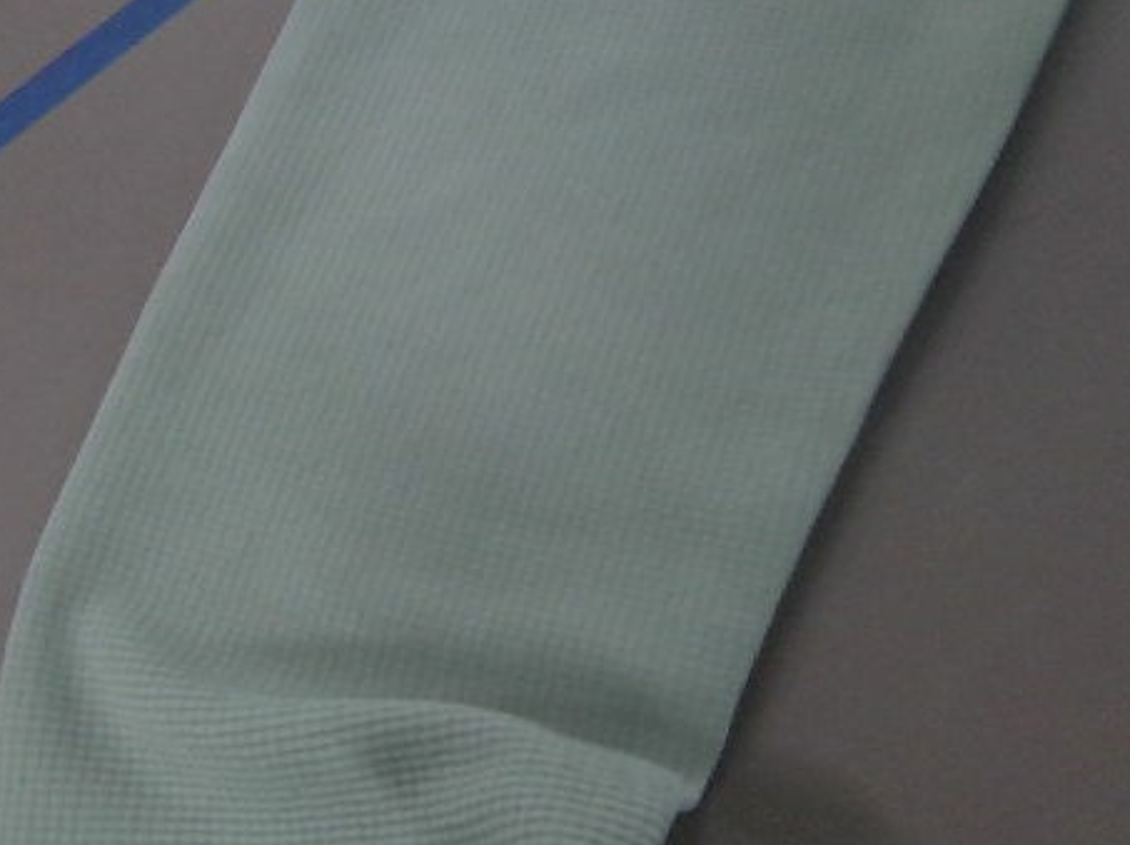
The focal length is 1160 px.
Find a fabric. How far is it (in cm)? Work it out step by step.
Position in the image: (632, 108)
Endpoints: (180, 239), (807, 529)
Size in pixels = sqrt((807 - 180)^2 + (529 - 239)^2) = 691 px
Real size ≈ 14.3 cm
Distance = focal length * real size / size in pixels = 1160 * 14.3 / 691 = 24.0 cm
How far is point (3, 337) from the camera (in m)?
0.250
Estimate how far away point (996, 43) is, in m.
0.247
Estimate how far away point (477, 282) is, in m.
0.241
